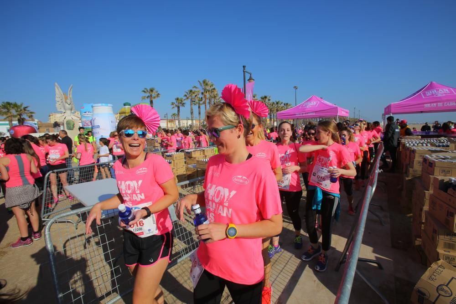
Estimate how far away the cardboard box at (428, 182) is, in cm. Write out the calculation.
Edges: (427, 173), (427, 191)
Actual size ≈ 32.2 cm
Size in pixels = 191 - 173 = 18 px
Focal length ≈ 210 px
Depth = focal length * actual size / size in pixels = 210 * 32.2 / 18 = 375.7 cm
